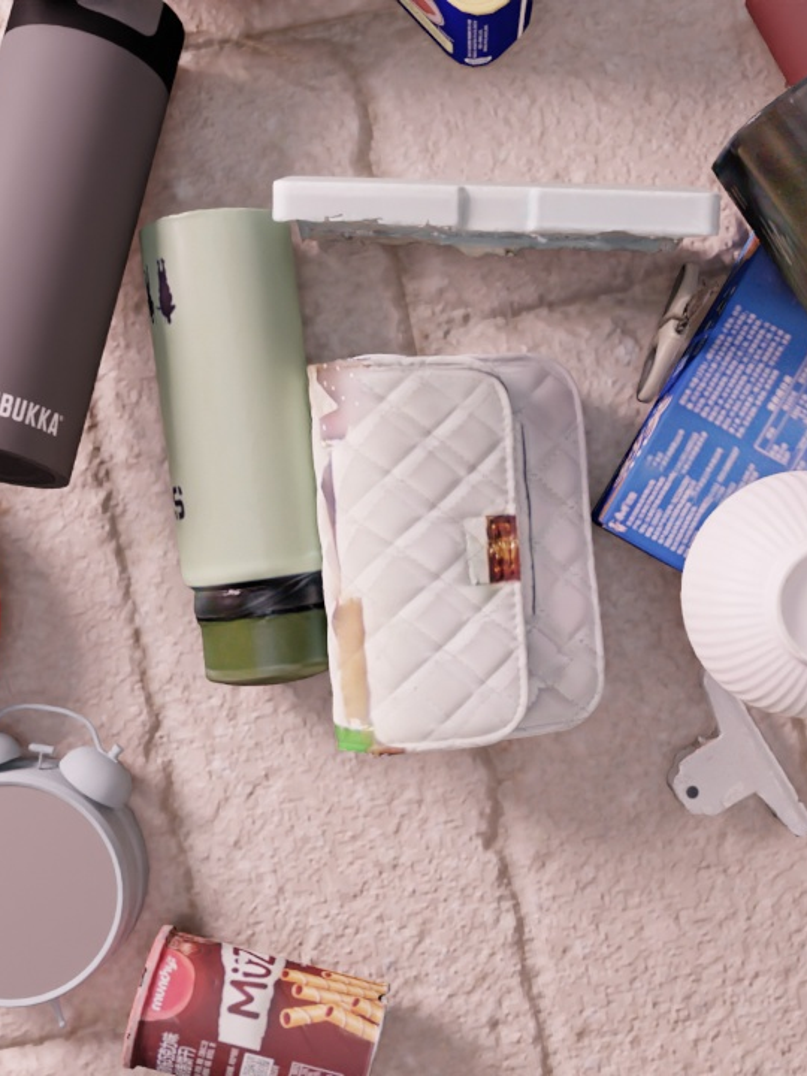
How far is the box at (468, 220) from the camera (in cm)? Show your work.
Edge pixels: (271, 209), (719, 228)
Physical size parallel to the image plane ~ 21.4 cm
Apparent size = sqrt((719 - 271)**2 + (228 - 209)**2) = 448 px
Focal length ~ 1370 px
Depth = focal length * physical size / apparent size = 1370 * 21.4 / 448 = 65.4 cm
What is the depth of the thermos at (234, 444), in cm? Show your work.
Edge pixels: (212, 210), (270, 685)
Physical size parallel to the image plane ~ 24.0 cm
Apparent size = sqrt((270 - 212)**2 + (685 - 210)**2) = 479 px
Depth = focal length * physical size / apparent size = 1370 * 24.0 / 479 = 68.6 cm
